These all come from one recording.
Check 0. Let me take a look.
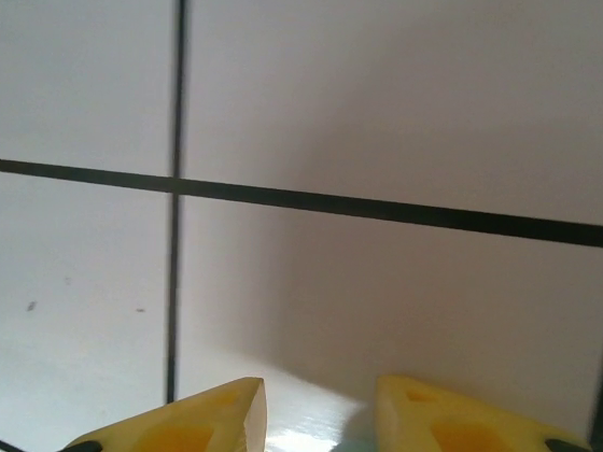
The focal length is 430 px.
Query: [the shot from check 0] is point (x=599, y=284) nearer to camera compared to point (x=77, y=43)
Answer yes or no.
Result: yes
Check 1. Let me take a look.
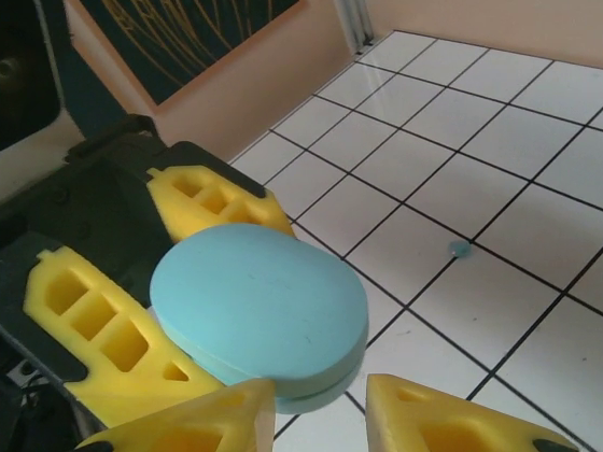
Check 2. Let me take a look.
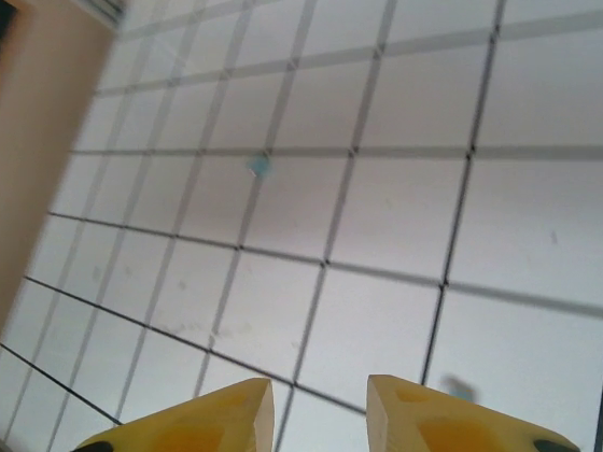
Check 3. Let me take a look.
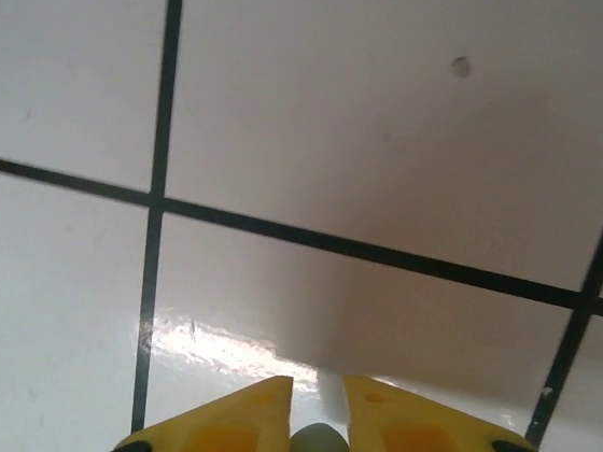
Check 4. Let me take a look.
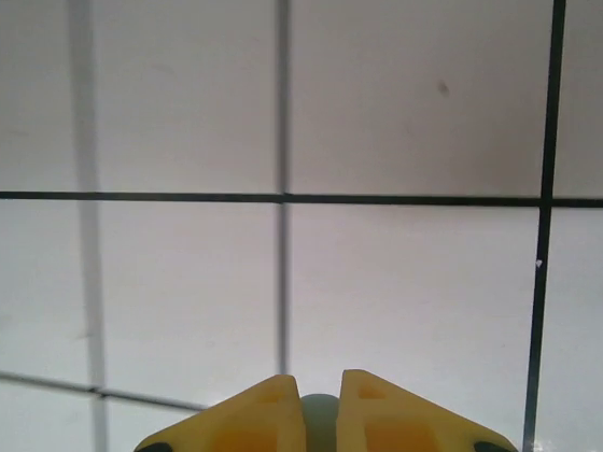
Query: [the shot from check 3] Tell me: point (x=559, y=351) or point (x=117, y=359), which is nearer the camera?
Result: In the depth comparison of point (x=559, y=351) and point (x=117, y=359), the closer one is point (x=559, y=351).
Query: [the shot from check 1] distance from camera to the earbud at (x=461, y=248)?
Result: The distance from the camera to the earbud at (x=461, y=248) is 43.5 centimetres.
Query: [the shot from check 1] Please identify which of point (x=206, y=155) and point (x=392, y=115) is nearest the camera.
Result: Comparing how far point (x=206, y=155) and point (x=392, y=115) are from the camera, the nearer is point (x=206, y=155).
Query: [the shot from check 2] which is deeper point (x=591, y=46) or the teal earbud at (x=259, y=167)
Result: Looking at point (x=591, y=46) and the teal earbud at (x=259, y=167), the one further back is the teal earbud at (x=259, y=167).
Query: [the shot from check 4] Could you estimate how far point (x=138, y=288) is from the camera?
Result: From the look of it, point (x=138, y=288) is 20.4 centimetres from the camera.
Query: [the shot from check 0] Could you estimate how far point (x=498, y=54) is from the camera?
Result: The range from the camera to point (x=498, y=54) is 7.8 centimetres.
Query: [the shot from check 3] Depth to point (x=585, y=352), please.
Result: Measured from the camera, point (x=585, y=352) is 8.9 centimetres away.
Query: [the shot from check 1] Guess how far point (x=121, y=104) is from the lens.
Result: Point (x=121, y=104) appears at a camera distance of 64.6 centimetres.
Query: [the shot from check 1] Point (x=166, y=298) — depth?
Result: Point (x=166, y=298) is at a depth of 10.6 centimetres.
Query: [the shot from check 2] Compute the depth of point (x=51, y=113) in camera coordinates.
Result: From the look of it, point (x=51, y=113) is 71.4 centimetres from the camera.
